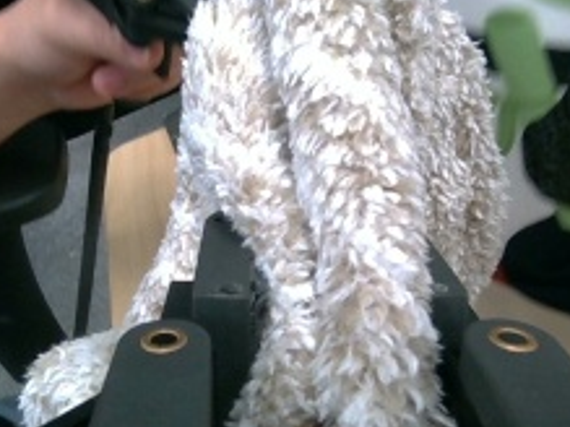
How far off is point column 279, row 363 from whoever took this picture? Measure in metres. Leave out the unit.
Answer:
0.08
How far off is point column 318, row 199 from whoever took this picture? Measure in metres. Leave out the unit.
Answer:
0.08
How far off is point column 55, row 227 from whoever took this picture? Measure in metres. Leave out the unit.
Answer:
1.39
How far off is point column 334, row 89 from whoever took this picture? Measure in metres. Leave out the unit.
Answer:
0.08
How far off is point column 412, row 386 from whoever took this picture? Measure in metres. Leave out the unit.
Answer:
0.07
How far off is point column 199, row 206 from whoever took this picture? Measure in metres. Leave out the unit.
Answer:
0.10
